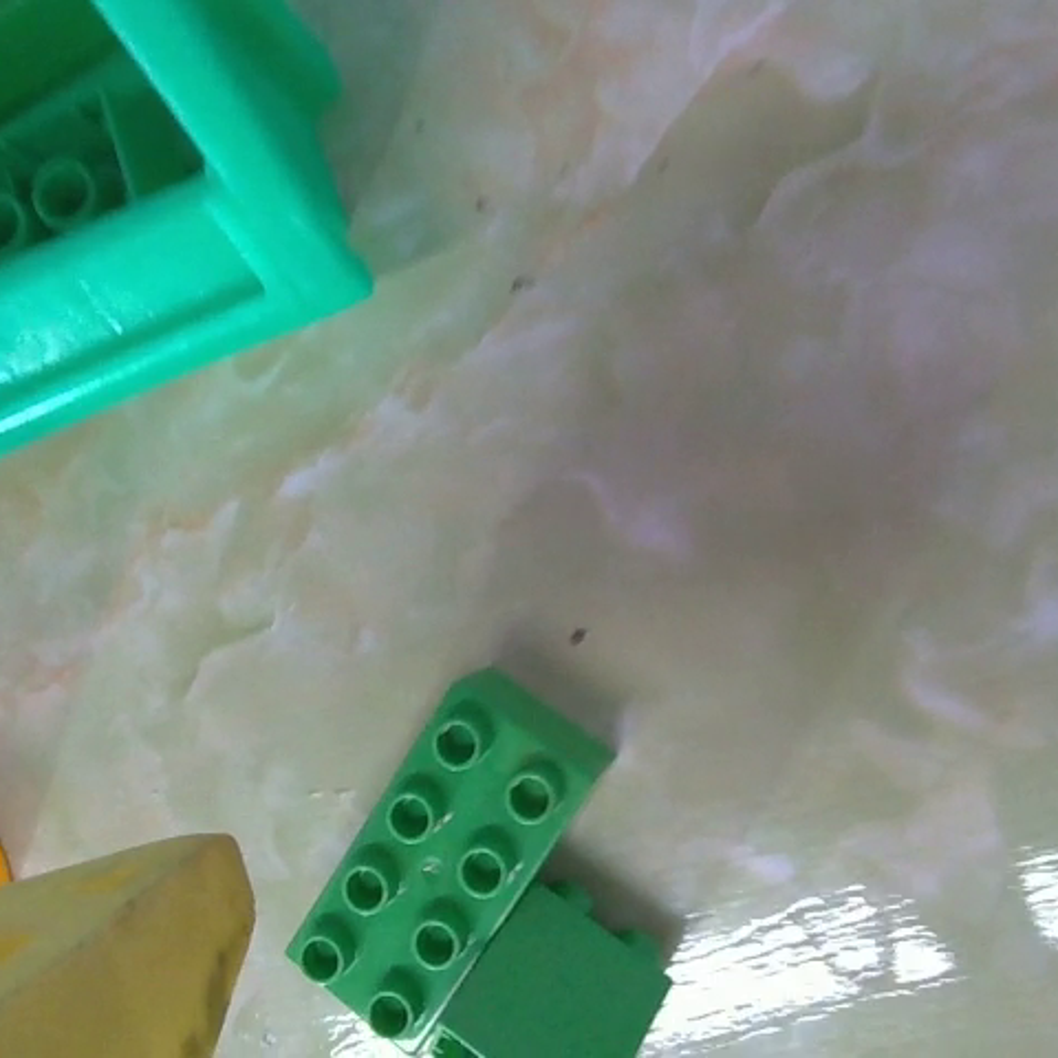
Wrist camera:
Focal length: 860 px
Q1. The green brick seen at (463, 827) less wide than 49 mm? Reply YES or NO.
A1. YES

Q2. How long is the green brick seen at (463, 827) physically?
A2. It's about 64 mm long.

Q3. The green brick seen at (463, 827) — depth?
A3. 154 mm, roughly.

